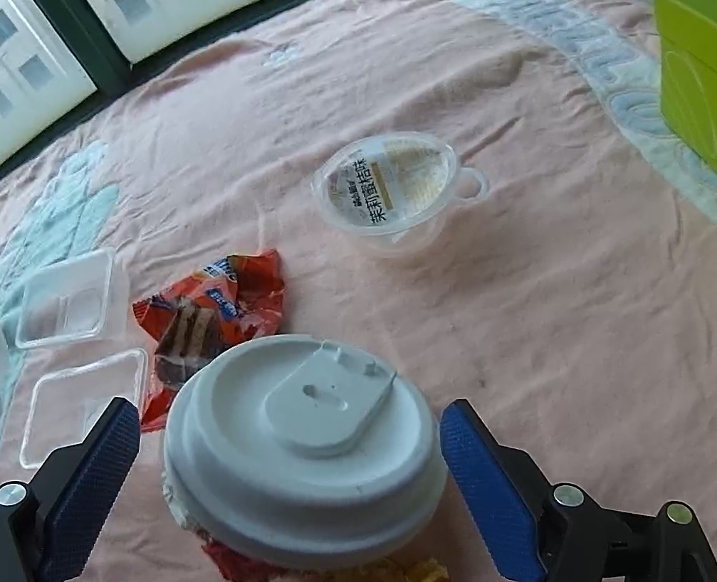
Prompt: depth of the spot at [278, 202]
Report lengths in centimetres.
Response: 25.9

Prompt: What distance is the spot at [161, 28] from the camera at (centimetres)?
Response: 47.5

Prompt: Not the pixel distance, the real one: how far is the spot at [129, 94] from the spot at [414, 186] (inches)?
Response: 18.1

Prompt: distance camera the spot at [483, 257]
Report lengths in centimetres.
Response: 19.6

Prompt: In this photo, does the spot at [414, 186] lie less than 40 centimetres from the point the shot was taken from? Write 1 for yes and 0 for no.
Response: 1

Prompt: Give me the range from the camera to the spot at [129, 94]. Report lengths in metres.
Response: 0.464

